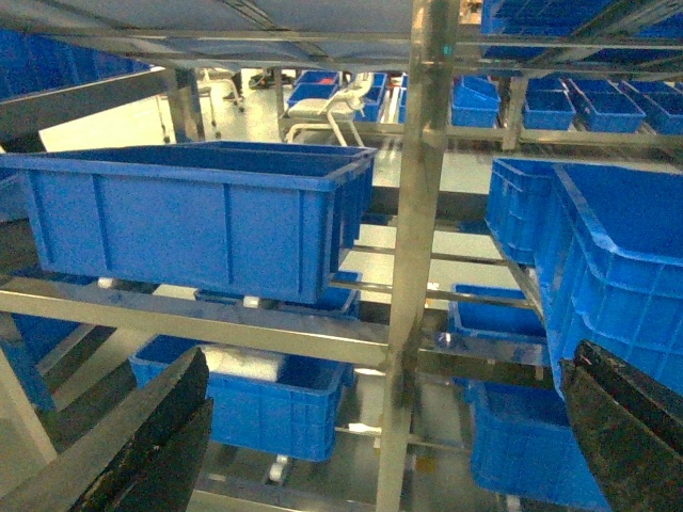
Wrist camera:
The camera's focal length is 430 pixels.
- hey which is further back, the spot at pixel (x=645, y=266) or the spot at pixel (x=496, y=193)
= spot at pixel (x=496, y=193)
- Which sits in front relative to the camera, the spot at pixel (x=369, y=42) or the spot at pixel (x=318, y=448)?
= spot at pixel (x=369, y=42)
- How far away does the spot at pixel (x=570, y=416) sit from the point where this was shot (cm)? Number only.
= 10.0
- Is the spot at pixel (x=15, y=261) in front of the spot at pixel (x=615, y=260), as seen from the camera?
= no
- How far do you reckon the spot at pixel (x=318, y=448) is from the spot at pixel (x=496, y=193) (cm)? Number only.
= 66.9
